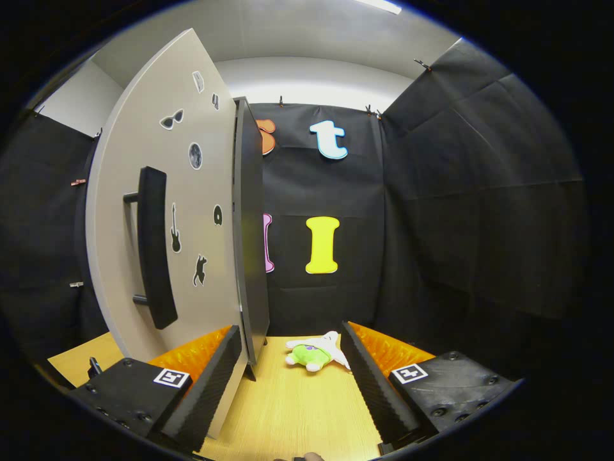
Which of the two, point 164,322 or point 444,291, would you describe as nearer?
point 164,322

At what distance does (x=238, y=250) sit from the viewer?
1.383ft

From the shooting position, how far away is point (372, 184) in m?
0.970

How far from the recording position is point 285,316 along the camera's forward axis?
90.2 cm

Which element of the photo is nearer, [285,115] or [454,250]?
[454,250]

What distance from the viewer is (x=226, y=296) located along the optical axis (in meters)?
0.351

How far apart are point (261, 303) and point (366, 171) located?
0.839m

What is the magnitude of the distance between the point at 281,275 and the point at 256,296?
0.356 meters

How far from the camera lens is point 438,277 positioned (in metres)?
0.642

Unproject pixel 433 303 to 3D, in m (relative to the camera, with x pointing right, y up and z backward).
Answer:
(0.510, -0.317, -0.649)

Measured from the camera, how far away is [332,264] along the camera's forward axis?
93.8 cm

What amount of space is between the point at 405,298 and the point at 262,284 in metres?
0.648

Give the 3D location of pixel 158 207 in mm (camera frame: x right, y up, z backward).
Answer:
(-111, 21, -124)

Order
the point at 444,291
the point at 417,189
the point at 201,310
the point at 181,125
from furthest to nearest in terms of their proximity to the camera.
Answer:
the point at 417,189, the point at 444,291, the point at 201,310, the point at 181,125

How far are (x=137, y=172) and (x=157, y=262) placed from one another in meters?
0.094

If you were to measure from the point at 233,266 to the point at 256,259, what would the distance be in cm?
15.2

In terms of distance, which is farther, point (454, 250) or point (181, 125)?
point (454, 250)

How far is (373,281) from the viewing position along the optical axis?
0.982 m

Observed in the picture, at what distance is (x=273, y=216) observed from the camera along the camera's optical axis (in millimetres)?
879

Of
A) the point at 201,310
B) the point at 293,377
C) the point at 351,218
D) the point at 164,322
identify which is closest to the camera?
the point at 164,322

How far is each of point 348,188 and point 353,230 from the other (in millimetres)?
226

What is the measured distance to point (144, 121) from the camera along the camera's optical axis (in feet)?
0.393

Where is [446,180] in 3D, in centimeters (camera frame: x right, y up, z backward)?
(52.2, 20.9, -61.0)
